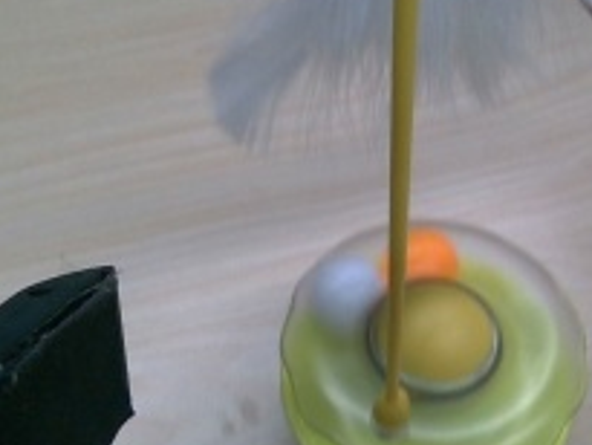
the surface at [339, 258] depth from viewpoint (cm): 18.8
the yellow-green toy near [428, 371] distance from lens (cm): 16.1
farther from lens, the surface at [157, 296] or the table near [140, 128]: table near [140, 128]
